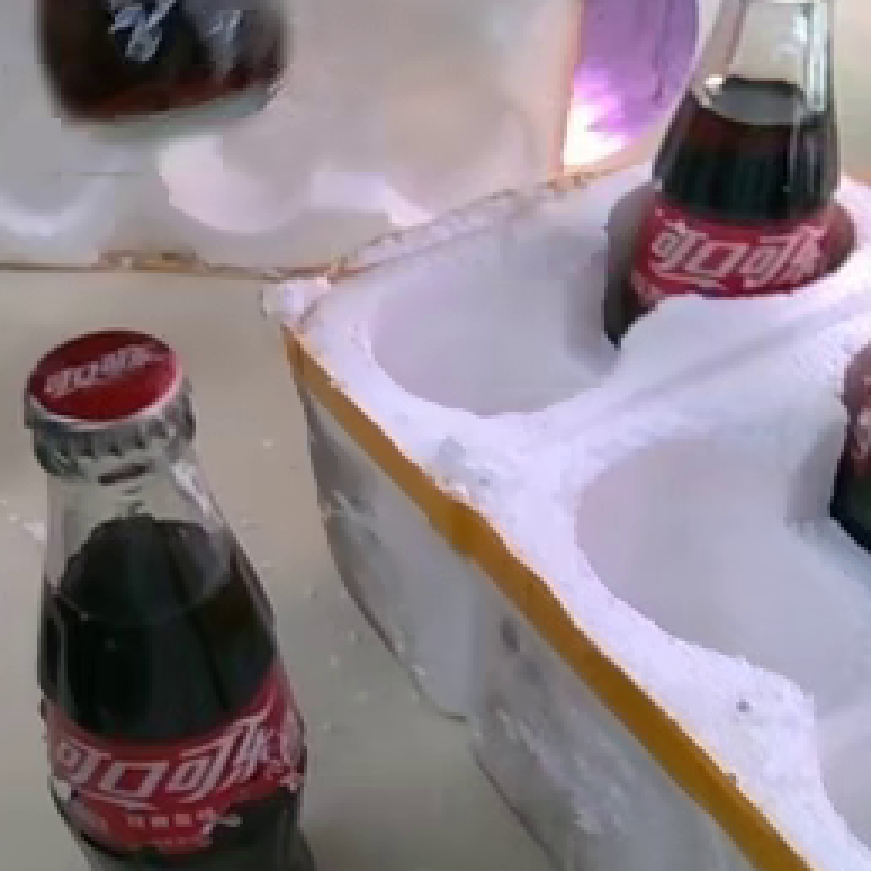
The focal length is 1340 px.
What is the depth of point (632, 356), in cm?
33.6
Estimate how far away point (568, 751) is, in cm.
29.8
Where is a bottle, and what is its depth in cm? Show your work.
Position in the image: (177, 734)
Edge pixels: (43, 686), (278, 659)
Size in the image = sqrt((278 - 43)^2 + (686 - 659)^2) = 237 px
Real size: about 4.7 cm
Distance from the camera = focal length * real size / size in the image = 1340 * 4.7 / 237 = 26.6 cm
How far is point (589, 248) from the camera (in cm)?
37.9
